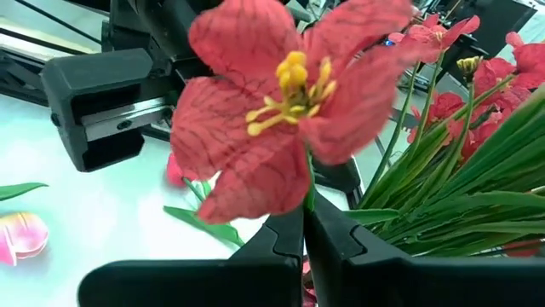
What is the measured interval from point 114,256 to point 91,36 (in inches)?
16.36

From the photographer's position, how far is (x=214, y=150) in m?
0.07

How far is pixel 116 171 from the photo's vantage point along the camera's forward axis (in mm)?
333

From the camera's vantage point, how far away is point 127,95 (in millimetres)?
113

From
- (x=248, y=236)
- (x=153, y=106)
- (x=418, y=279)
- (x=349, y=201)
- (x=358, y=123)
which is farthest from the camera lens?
(x=349, y=201)

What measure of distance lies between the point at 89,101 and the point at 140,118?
0.073ft

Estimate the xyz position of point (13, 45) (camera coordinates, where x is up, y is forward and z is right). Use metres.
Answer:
(0.160, 0.395, -0.382)

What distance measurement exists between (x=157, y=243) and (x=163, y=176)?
93 millimetres

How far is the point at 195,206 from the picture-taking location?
1.114 ft

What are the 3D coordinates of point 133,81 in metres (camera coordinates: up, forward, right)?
(0.030, 0.109, -0.057)

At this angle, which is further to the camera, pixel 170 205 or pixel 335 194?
pixel 335 194

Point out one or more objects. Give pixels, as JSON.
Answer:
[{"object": "red blossom", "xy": [281, 111]}]

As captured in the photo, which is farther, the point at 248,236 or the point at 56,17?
the point at 56,17

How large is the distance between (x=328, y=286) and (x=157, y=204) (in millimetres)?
296

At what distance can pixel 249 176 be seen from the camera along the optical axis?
7.0 centimetres

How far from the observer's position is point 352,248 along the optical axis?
0.204 feet

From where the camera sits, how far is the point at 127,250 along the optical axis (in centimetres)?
27.5

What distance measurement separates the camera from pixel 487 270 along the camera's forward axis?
34mm
